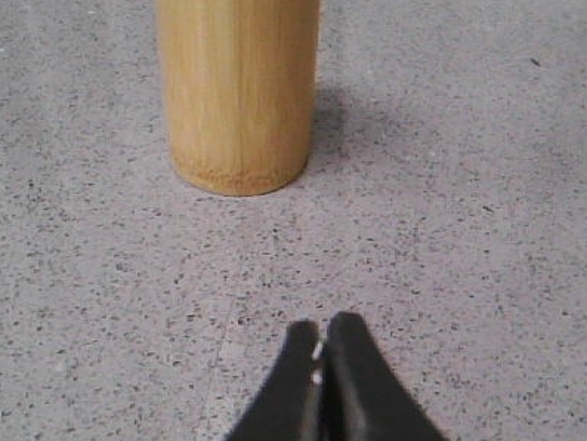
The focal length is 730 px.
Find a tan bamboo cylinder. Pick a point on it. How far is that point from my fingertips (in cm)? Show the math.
Where the fingertips would meet: pixel (340, 373), depth: about 11.7 cm
Tan bamboo cylinder: pixel (240, 45), depth: about 32.9 cm
Ahead = object depth - fingertip depth = 32.9 - 11.7 = 21.2 cm
Right of the fingertips: about -4.0 cm
Down from the fingertips: about -9.0 cm
Straight-line distance = sqrt(ahead^2 + right^2 + down^2) = sqrt(21.2^2 + (-4.0)^2 + (-9.0)^2) = 23.4 cm
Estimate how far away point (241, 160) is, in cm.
37.2
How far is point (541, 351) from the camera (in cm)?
32.3
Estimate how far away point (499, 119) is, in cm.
46.5
